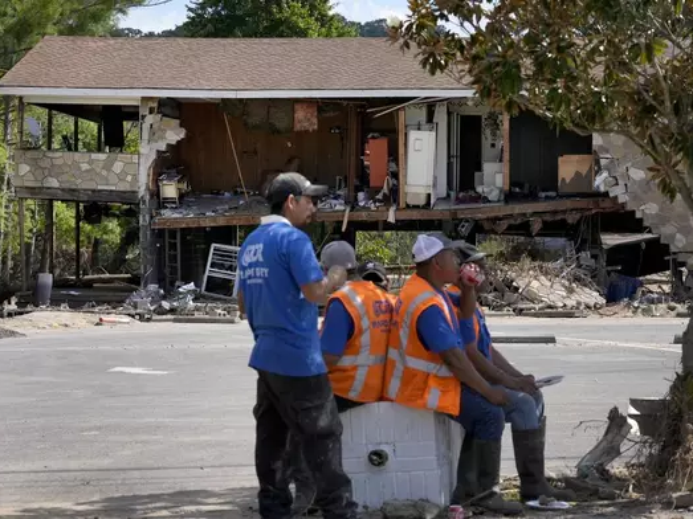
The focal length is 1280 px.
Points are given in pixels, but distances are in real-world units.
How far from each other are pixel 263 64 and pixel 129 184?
4468 millimetres

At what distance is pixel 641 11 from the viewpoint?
8041 millimetres

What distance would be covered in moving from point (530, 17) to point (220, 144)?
976 inches

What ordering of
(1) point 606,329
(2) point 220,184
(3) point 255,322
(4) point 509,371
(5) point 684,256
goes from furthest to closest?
1. (2) point 220,184
2. (5) point 684,256
3. (1) point 606,329
4. (4) point 509,371
5. (3) point 255,322

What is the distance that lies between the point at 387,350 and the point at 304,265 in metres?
1.13

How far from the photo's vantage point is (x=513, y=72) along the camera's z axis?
7.89 m

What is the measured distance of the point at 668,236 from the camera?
2738 cm

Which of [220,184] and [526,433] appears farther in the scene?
[220,184]

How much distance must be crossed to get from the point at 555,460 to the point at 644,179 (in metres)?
18.7

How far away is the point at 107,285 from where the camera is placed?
3379 centimetres

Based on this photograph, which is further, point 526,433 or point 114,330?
point 114,330

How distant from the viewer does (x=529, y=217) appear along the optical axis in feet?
95.7

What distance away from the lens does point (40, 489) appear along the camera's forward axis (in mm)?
8683

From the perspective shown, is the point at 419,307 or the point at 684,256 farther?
the point at 684,256

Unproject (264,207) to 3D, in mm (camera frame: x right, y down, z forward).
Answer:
(-1937, -1234, 30160)

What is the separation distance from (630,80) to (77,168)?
74.9 ft

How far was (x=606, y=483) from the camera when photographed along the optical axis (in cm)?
823

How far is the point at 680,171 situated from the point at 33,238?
32.7 m

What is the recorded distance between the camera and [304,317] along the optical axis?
676 cm

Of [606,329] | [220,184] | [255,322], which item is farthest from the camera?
[220,184]

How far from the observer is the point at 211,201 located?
103ft

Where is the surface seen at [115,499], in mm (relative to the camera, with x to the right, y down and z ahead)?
(-1487, 1552, 8267)

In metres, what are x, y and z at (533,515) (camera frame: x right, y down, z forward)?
(1.11, 1.52, 7.55)
